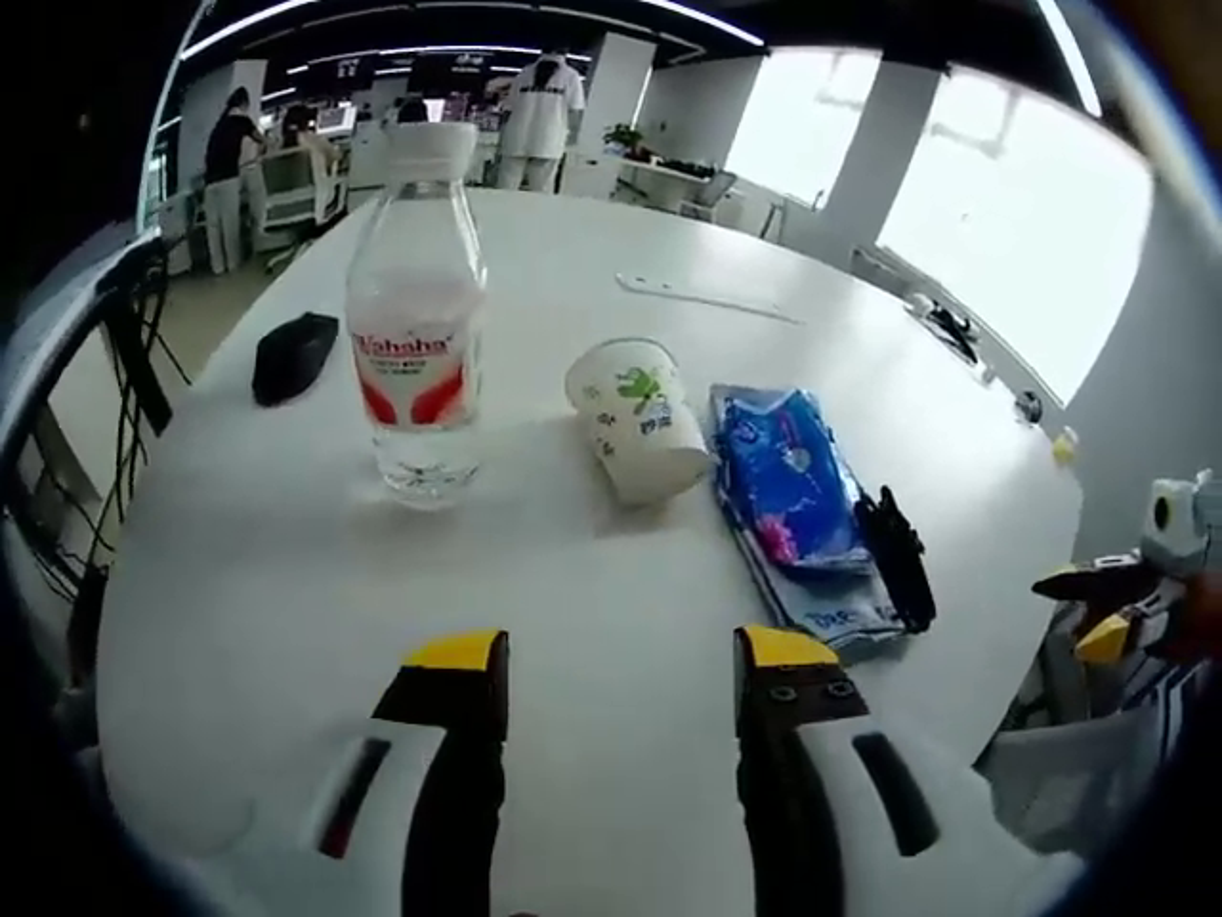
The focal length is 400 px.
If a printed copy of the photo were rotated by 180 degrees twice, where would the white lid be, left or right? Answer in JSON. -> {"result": "left"}
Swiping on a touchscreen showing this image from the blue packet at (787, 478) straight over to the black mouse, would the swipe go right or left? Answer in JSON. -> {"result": "left"}
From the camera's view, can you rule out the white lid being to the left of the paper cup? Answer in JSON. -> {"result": "no"}
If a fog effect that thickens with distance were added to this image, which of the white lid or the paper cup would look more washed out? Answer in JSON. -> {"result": "the paper cup"}
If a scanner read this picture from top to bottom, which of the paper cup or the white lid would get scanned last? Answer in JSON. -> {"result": "the paper cup"}
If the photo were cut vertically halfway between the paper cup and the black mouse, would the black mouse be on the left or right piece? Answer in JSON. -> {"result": "left"}
